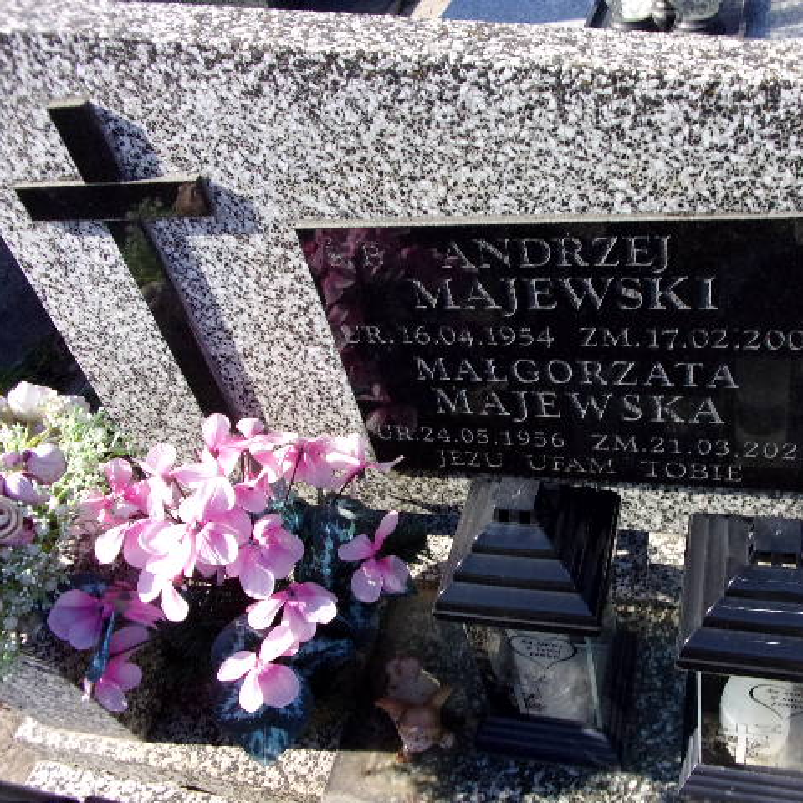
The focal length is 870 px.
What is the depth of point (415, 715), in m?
0.847
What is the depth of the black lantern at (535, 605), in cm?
81.2
